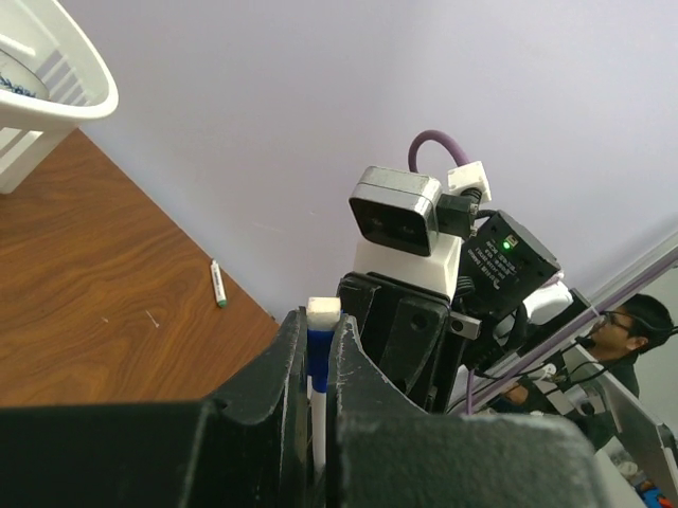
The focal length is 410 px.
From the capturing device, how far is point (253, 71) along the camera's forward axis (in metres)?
0.677

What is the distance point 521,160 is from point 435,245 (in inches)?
21.22

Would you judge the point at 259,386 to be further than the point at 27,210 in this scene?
No

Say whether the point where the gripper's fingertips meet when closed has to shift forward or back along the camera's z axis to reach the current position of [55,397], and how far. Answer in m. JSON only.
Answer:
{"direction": "forward", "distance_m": 0.189}

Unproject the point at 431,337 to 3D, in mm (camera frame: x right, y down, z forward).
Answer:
(41, 38, 197)

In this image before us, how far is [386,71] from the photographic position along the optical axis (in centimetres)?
65.7

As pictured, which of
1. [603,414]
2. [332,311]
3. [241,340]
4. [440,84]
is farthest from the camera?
[603,414]

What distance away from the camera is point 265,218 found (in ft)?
2.436

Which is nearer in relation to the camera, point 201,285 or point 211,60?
point 201,285

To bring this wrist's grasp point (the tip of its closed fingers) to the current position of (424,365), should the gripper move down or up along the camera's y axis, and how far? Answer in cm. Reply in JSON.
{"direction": "down", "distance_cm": 2.8}

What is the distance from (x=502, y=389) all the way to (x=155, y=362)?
1.943 ft

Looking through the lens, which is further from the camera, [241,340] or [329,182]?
[329,182]

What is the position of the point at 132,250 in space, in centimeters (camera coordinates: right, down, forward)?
(-28.6, -1.0, 55.2)

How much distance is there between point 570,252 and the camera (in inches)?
28.06

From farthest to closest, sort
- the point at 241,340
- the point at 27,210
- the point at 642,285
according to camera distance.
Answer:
the point at 642,285
the point at 241,340
the point at 27,210

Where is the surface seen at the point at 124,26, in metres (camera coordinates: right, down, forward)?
(-0.366, -0.381, 0.675)

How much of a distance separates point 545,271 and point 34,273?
45.6 cm

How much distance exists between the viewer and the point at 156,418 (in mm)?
33

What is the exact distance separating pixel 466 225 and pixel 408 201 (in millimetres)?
34

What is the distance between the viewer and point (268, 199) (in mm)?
733

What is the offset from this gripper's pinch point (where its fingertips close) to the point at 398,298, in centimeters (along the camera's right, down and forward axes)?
(3.6, -0.3, 6.6)

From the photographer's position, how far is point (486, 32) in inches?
24.61

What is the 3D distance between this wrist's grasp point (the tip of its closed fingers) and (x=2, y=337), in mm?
336

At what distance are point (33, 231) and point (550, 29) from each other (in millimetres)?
739

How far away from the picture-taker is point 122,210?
598mm

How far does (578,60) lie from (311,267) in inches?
21.40

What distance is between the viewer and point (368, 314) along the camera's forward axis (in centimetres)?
21.3
